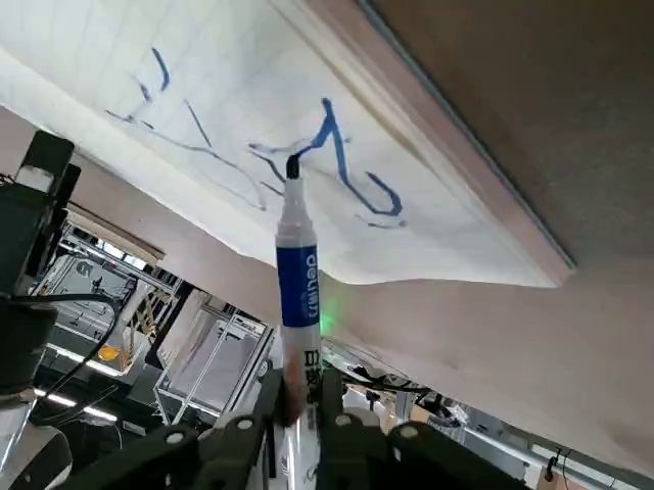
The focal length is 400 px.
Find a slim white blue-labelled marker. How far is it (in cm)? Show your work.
Location: (296, 237)
Endpoints: (282, 323), (319, 321)
Span in the image = sqrt((319 - 282)^2 + (323 - 321)^2) = 37 px
Actual span ≈ 1.2 cm
Distance from the camera = focal length * actual span / span in the image = 400 * 1.2 / 37 = 13.0 cm
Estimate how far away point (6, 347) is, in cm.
25.4
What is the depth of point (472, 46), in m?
0.08
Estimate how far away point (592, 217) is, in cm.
10.8
